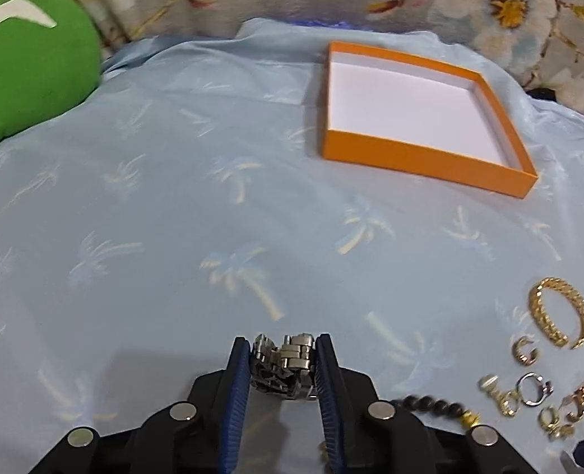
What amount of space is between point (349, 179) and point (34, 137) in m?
0.325

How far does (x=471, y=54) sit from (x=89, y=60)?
538 millimetres

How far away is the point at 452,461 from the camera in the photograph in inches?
2.52

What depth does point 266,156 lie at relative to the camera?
0.274 metres

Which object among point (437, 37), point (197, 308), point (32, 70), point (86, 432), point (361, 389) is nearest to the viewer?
point (86, 432)

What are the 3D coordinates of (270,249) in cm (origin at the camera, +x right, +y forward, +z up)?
(-1.2, 20.4, -0.7)

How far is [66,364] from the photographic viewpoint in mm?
135

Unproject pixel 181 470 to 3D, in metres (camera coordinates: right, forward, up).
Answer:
(-0.024, 0.060, -0.051)

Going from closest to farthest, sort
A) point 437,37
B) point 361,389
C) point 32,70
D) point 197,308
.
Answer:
point 361,389 → point 197,308 → point 32,70 → point 437,37

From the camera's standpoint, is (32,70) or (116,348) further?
(32,70)

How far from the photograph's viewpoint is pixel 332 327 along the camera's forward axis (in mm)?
169

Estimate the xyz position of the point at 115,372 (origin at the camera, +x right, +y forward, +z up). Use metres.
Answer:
(-0.083, 0.138, -0.063)

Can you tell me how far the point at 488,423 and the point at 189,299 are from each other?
16.8 cm

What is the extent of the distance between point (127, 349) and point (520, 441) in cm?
20.5

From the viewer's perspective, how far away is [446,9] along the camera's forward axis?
0.390 meters

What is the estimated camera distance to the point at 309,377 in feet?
0.378

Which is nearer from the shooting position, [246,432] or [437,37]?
[246,432]

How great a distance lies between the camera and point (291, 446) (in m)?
0.124

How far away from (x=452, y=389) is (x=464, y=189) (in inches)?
7.50

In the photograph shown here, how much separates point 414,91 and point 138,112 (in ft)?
1.034

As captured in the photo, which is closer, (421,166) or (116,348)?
(116,348)

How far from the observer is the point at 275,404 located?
138mm

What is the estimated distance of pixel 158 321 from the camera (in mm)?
161
